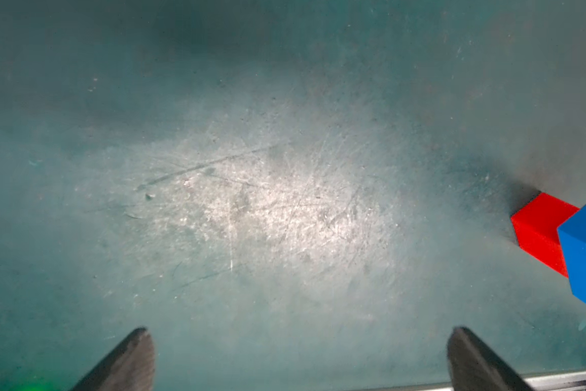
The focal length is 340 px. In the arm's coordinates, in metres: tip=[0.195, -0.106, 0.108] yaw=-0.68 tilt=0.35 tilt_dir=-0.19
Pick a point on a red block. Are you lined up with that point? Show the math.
Red block: at (536, 222)
Where the gripper would land: (246, 207)
Error right in the image ≈ 0.192 m
Error up in the image ≈ -0.030 m
Image right, in the arm's axes = (cos(yaw), sin(yaw)) = (cos(-0.68), sin(-0.68)) = (0.778, -0.629)
Image up, in the arm's axes = (-sin(yaw), cos(yaw)) = (0.629, 0.778)
Move = error right × image right + error up × image up = 0.192 × (0.778, -0.629) + (-0.030) × (0.629, 0.778) = (0.131, -0.144) m
New position = tip + move = (0.195, -0.106) + (0.131, -0.144) = (0.326, -0.250) m
Length of the move = √(0.131² + (-0.144)²) = 0.195 m
Lined up (within 0.02 m)? 0.195 ≥ 0.02, so no
